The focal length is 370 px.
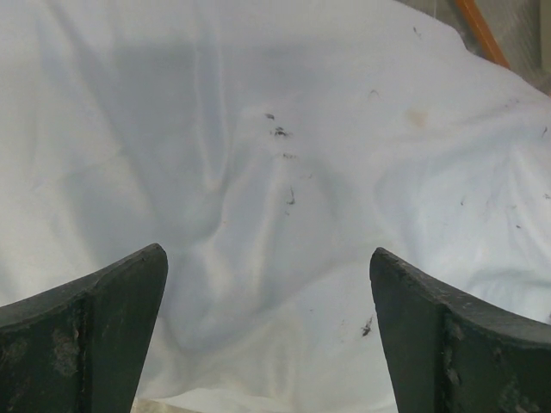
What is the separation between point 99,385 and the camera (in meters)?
0.095

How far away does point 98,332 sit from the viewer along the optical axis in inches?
3.72

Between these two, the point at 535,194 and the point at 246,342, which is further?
the point at 535,194

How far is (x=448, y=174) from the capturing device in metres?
0.221

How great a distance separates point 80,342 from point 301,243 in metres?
0.119

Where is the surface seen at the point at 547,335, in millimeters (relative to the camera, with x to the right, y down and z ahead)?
(46, 22, 61)

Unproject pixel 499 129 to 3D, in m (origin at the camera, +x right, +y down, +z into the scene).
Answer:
(0.150, -0.052, 0.245)

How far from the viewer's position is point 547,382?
0.051 metres

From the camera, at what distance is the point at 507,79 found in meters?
0.274

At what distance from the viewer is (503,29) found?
0.468 metres

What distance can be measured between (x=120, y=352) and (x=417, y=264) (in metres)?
0.168

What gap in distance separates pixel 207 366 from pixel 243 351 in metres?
0.021

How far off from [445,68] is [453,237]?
0.107 m

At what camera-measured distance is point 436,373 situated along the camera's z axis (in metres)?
0.084

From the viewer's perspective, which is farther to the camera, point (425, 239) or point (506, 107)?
point (506, 107)

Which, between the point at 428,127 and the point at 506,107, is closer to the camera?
the point at 428,127

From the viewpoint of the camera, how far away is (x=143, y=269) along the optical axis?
4.91 inches
